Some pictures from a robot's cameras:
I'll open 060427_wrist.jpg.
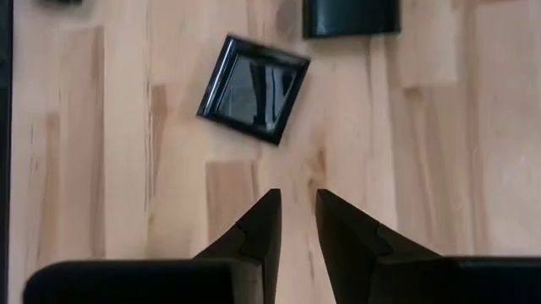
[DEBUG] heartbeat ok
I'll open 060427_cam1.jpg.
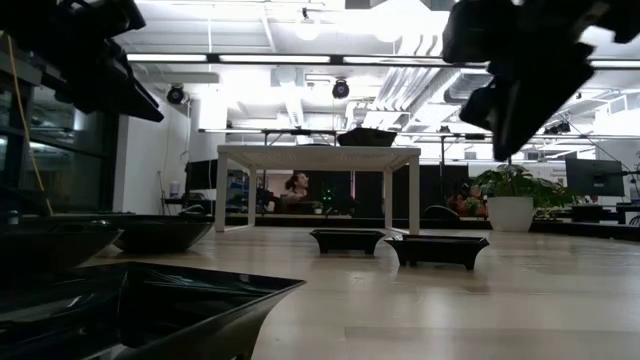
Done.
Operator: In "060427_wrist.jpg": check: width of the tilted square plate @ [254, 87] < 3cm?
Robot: No.
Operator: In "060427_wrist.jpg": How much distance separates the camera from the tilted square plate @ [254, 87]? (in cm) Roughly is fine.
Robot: 19cm.
